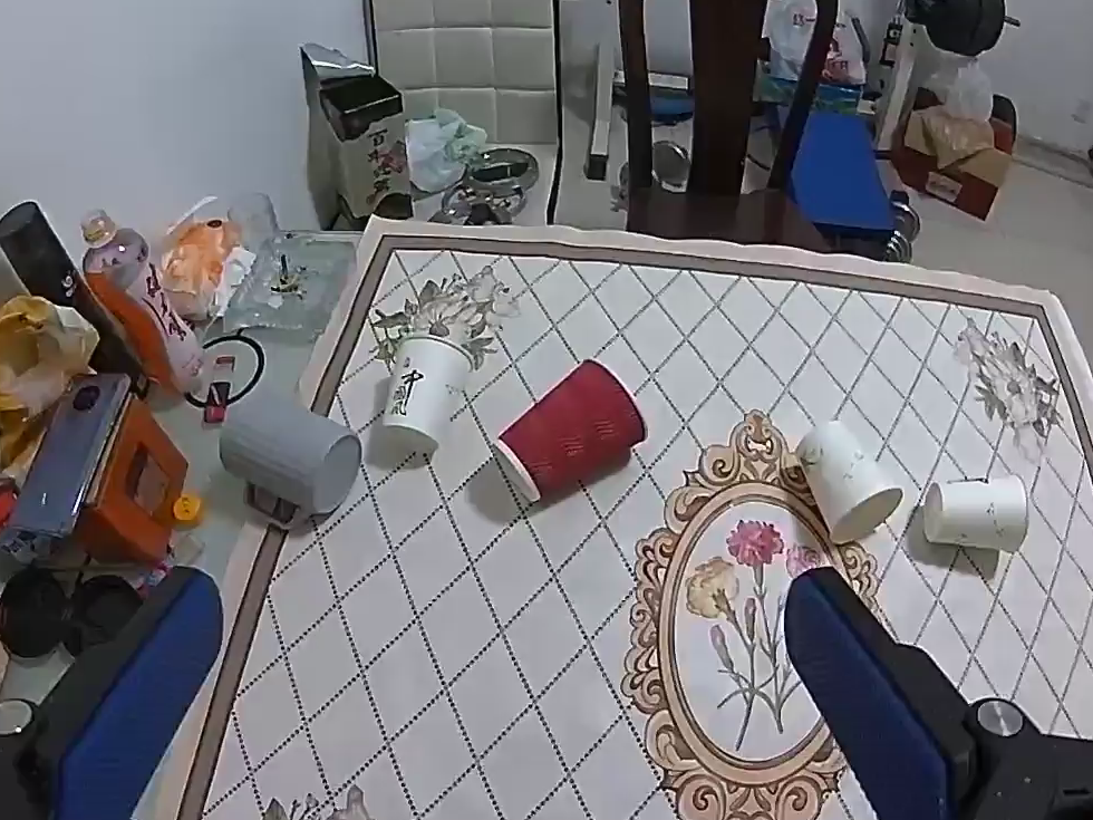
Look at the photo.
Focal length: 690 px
If a text caption were centered exactly between the white paper cup at (857, 498) and the red cup at (583, 426), on which side of the caption would the red cup at (583, 426) be: right or left? Left
Making a two-panel strip of the red cup at (583, 426) and the white paper cup at (857, 498) arranged as they are in the photo, which panel goes on the right, the white paper cup at (857, 498) or the red cup at (583, 426)? The white paper cup
